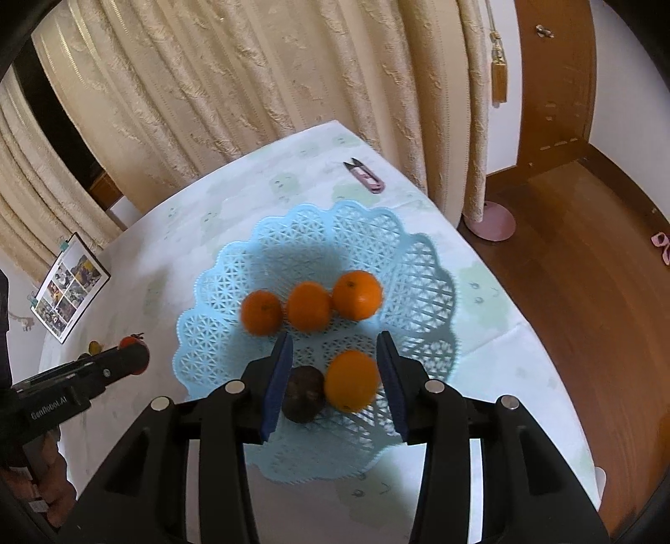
How far from the camera would you say the dark round fruit at <302, 394> is?
[A] 15.6 centimetres
[B] 7.1 centimetres
[A] 15.6 centimetres
depth check: the spot at pixel <360, 327> vs the spot at pixel <201, 162>, which is farther
[A] the spot at pixel <201, 162>
[B] the spot at pixel <360, 327>
[A] the spot at pixel <201, 162>
Checking: how far is the spot at pixel <260, 117> from my camera right now?
[A] 102.1 centimetres
[B] 60.6 centimetres
[C] 36.0 centimetres
[B] 60.6 centimetres
Note to self: check how much farther the spot at pixel <390, 178> is from the camera than the spot at pixel <422, 314>.
[A] 13.8 centimetres
[B] 8.1 centimetres
[A] 13.8 centimetres
